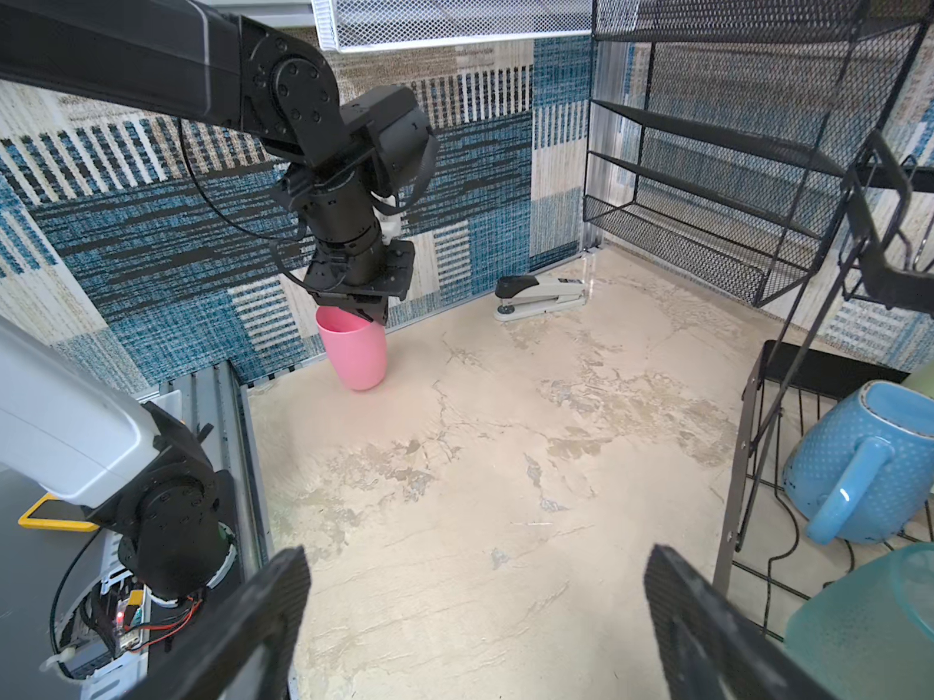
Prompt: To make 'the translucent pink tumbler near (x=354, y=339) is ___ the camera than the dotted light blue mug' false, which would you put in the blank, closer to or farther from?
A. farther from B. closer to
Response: B

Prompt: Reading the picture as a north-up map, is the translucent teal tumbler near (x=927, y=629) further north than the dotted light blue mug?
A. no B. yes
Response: A

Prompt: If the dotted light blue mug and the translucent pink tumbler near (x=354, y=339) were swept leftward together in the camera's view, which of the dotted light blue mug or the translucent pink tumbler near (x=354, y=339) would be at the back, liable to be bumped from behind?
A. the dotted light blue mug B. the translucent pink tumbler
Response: A

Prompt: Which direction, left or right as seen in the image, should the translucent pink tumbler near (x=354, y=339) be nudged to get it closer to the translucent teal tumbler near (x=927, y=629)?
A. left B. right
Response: B

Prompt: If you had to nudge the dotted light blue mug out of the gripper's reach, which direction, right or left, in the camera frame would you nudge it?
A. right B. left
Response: A

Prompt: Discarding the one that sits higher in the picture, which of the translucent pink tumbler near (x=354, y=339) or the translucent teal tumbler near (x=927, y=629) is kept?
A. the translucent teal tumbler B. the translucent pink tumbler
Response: A

